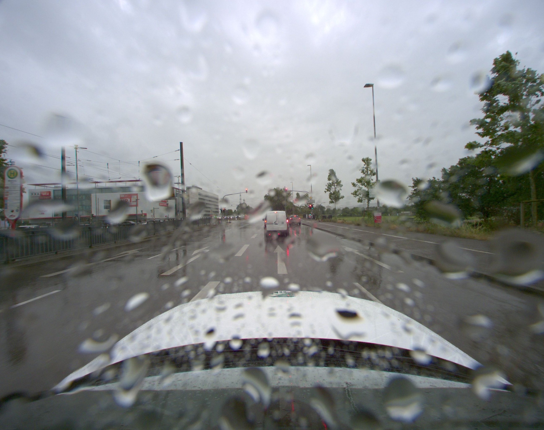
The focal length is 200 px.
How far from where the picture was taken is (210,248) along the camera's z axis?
9.46 meters

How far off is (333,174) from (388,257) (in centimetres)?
2800

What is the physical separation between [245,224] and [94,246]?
182ft

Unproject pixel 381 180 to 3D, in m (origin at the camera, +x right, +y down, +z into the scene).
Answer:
(11.48, -3.61, 22.15)

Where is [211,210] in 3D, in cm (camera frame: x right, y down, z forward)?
(-1972, -93, 6281)

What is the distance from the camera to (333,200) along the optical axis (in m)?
33.2

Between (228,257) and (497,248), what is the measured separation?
30.2ft

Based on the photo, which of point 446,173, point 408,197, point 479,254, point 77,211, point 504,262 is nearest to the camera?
point 504,262

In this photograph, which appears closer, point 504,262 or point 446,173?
point 504,262

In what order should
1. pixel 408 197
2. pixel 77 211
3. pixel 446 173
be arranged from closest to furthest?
1. pixel 77 211
2. pixel 446 173
3. pixel 408 197

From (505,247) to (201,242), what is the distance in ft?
42.1

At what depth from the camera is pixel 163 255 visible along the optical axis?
7984 millimetres

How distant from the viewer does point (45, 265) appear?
6664 millimetres

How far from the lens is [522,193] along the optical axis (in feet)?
94.6

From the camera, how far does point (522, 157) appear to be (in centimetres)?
798

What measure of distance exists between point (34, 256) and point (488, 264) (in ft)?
45.6

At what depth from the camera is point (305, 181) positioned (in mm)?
39495

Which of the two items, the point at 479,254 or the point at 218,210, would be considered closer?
the point at 479,254

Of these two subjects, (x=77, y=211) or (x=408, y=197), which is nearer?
(x=77, y=211)

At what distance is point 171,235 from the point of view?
15.4 metres

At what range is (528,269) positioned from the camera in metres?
4.69

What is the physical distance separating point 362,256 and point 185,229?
53.5 feet

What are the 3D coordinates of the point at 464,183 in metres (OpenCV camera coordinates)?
(38.02, -6.08, 41.11)
